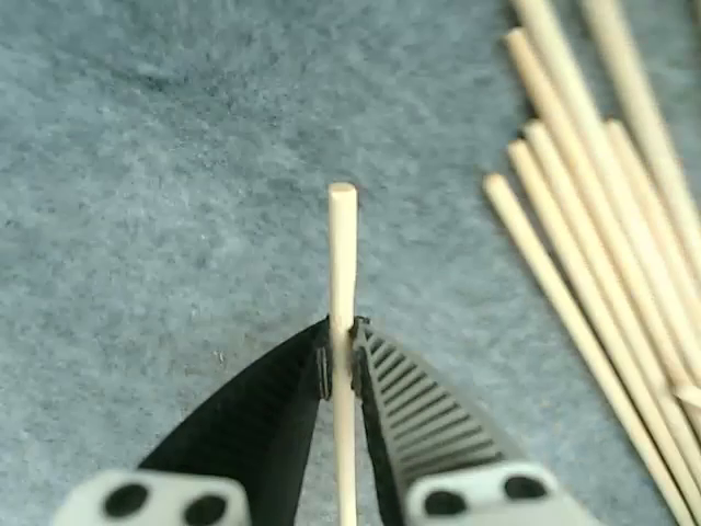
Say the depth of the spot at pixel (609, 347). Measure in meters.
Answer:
~0.161 m.
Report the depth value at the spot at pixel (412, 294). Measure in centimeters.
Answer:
~15.7 cm.
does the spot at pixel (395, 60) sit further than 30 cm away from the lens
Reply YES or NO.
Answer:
NO.
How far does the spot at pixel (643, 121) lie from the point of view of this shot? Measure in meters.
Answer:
~0.124 m.
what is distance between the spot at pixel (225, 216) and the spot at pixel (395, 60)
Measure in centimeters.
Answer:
~6.4 cm.
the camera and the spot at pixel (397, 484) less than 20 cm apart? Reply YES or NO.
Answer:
YES.
